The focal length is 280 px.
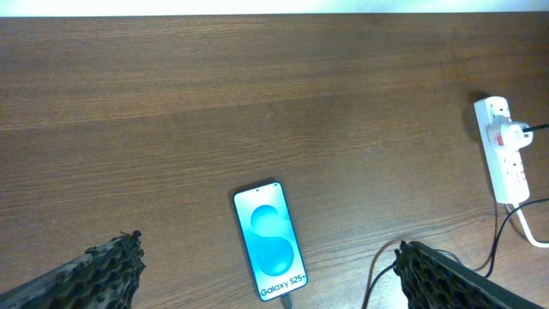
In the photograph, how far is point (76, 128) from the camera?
0.360 m

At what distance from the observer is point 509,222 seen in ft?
1.779

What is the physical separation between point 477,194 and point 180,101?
56.1cm

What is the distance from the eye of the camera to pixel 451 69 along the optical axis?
55.4cm

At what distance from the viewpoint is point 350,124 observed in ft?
1.551

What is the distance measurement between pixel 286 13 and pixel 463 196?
46.5cm

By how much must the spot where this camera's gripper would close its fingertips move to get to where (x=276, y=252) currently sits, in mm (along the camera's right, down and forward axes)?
(3, 106, 304)

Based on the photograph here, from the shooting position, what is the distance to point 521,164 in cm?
57.3

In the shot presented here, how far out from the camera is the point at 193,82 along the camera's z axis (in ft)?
1.343

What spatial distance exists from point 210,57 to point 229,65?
0.098 ft

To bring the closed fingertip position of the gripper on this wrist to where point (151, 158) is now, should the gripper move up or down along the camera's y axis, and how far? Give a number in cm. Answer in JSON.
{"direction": "up", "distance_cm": 3.0}

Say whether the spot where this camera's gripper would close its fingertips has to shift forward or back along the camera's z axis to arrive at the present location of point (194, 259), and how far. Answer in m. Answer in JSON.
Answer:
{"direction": "forward", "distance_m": 0.283}

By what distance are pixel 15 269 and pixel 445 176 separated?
65.6 cm

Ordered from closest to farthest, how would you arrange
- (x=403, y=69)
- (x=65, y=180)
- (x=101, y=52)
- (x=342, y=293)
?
(x=65, y=180) < (x=101, y=52) < (x=342, y=293) < (x=403, y=69)

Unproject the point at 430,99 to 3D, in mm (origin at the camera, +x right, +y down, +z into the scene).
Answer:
(296, -105, 528)

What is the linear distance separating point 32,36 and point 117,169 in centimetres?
20.5

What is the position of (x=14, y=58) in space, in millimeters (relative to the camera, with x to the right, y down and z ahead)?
(-331, -123, 351)

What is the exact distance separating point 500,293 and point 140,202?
0.384 meters

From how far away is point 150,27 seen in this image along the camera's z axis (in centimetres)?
40.2

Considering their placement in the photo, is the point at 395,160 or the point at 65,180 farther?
the point at 395,160

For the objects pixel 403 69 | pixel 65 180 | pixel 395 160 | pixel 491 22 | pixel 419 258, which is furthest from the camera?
pixel 491 22

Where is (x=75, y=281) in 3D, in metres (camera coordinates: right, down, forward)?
(-0.045, 0.028, 0.062)

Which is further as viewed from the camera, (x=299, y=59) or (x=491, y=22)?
(x=491, y=22)

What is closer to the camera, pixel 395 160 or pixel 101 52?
pixel 101 52

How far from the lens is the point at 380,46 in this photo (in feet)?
1.679

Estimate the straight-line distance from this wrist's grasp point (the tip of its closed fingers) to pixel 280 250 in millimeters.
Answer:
323

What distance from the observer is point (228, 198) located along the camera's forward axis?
0.401 m
